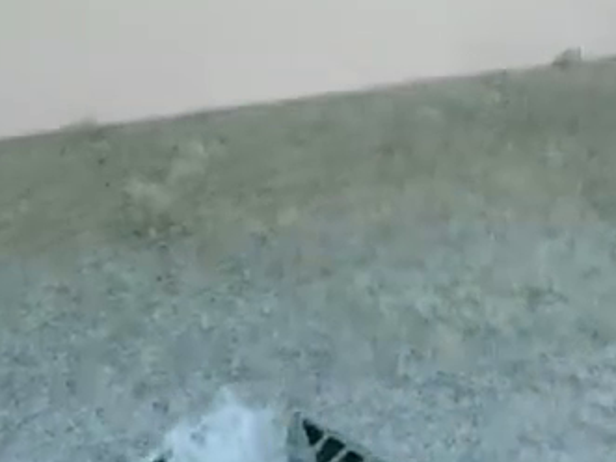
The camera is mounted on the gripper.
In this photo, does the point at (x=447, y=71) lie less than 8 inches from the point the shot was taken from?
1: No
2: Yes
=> 1
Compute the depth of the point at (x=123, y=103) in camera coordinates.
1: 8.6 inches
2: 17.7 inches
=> 2
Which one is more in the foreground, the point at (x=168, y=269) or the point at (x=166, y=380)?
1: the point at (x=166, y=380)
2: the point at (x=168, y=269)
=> 1
